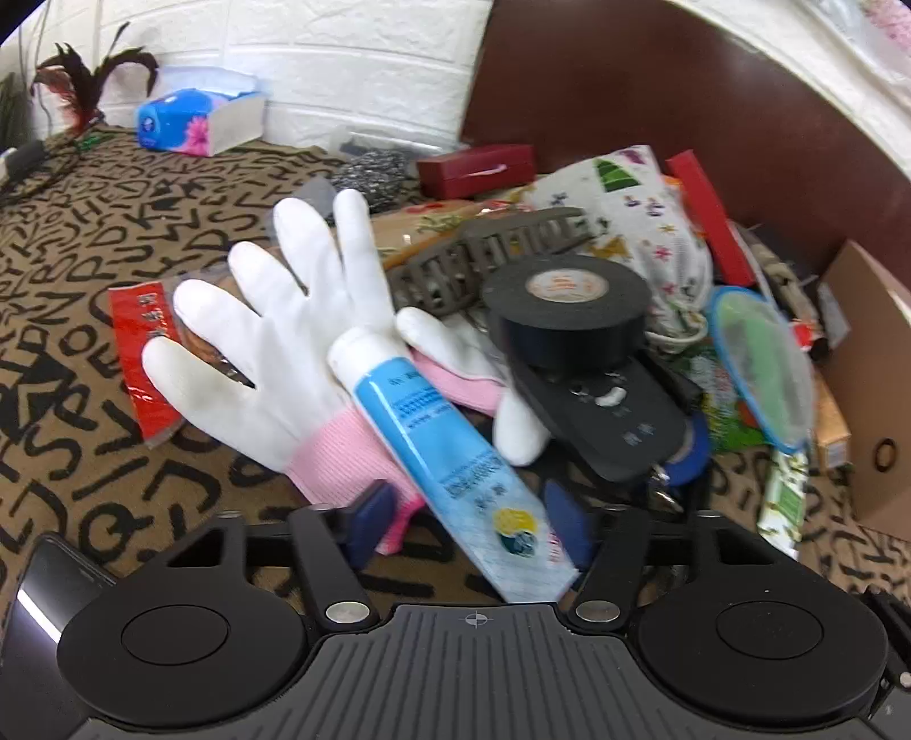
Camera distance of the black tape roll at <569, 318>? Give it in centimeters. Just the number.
16.4
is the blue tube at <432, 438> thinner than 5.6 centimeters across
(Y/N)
Y
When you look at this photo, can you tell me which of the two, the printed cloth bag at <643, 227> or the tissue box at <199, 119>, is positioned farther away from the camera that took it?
tissue box
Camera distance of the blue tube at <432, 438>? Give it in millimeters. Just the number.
160
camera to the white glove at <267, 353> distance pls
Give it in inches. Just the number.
6.4
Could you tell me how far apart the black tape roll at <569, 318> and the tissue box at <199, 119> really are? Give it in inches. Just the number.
17.2
